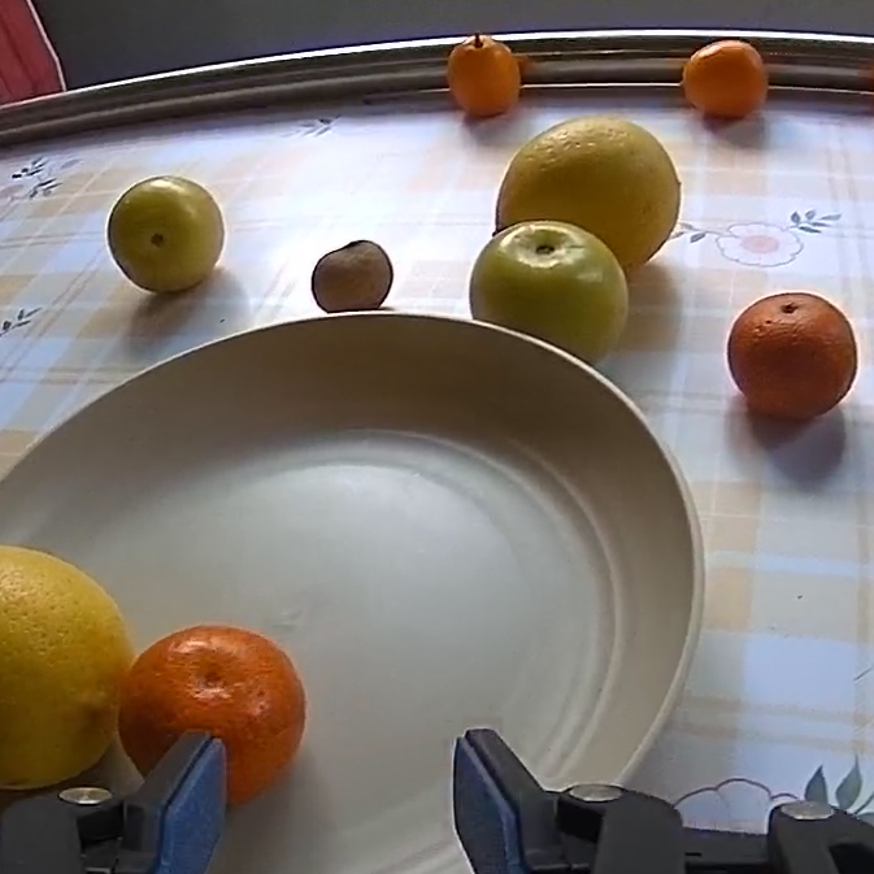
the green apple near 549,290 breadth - 2 inches.
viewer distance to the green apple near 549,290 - 10 inches.
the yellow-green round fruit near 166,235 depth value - 14 inches.
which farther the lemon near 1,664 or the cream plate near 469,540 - The cream plate.
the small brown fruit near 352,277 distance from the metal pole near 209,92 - 10 inches.
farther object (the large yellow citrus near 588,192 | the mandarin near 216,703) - The large yellow citrus.
